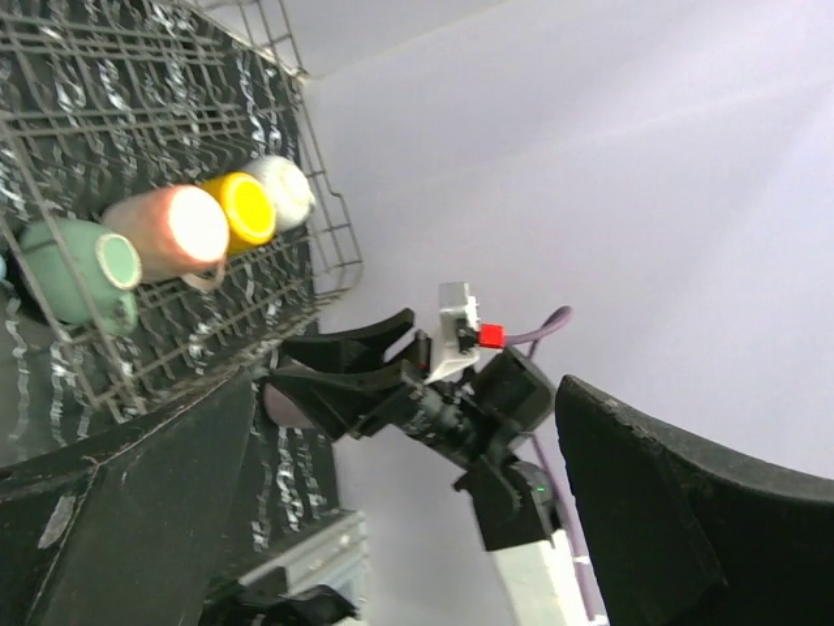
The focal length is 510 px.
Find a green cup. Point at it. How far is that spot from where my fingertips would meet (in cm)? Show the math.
Where the fingertips would meet: at (401, 381), depth ≈ 14.9 cm
Green cup: at (106, 260), depth ≈ 42.5 cm
Ahead = object depth - fingertip depth = 42.5 - 14.9 = 27.6 cm
Right of the fingertips ≈ -25.1 cm
Down from the fingertips ≈ -6.6 cm
Distance = sqrt(ahead^2 + right^2 + down^2) = sqrt(27.6^2 + (-25.1)^2 + (-6.6)^2) = 37.9 cm
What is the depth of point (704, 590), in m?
0.073
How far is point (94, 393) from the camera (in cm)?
47.7
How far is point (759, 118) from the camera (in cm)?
58.3
